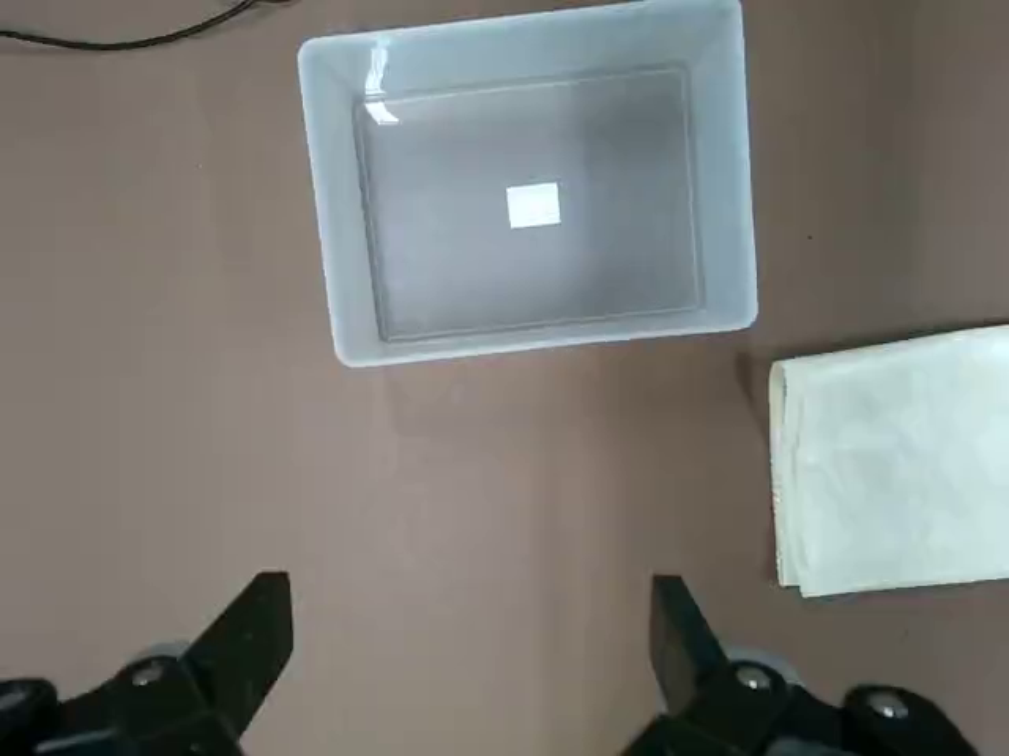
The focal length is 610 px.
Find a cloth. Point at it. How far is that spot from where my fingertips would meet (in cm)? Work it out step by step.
Where the fingertips would meet: pixel (474, 585), depth ≈ 15.6 cm
Cloth: pixel (891, 432), depth ≈ 55.9 cm
Forward = object depth − fingertip depth = 55.9 − 15.6 = 40.3 cm
Right of the fingertips ≈ 36.2 cm
Down from the fingertips ≈ -0.9 cm
Distance = √(forward² + right² + down²) = √(40.3² + 36.2² + (-0.9)²) = 54.2 cm
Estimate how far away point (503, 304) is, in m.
0.57
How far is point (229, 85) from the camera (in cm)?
54.6
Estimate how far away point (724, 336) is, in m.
0.56
